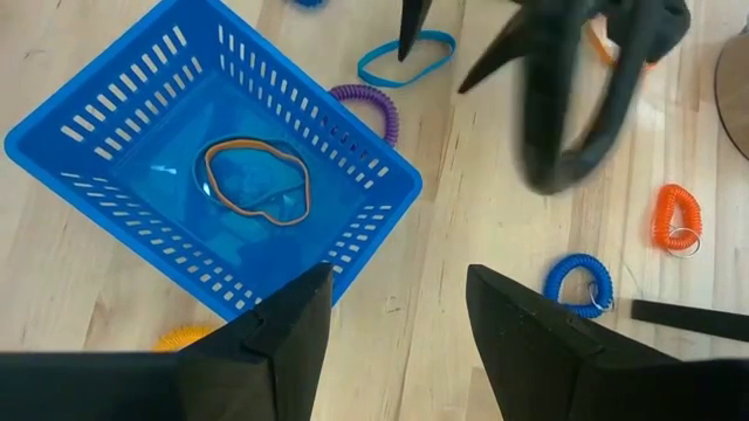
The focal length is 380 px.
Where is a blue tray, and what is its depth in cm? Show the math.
Pixel: (111, 107)
Edge pixels: (91, 62), (360, 268)
Size in pixels = sqrt((360 - 91)^2 + (268 - 62)^2) = 339 px
Actual size ≈ 15.3 cm
Depth = focal length * actual size / size in pixels = 380 * 15.3 / 339 = 17.2 cm
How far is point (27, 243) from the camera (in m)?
0.202
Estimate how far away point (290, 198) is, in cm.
23.4
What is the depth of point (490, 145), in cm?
27.6
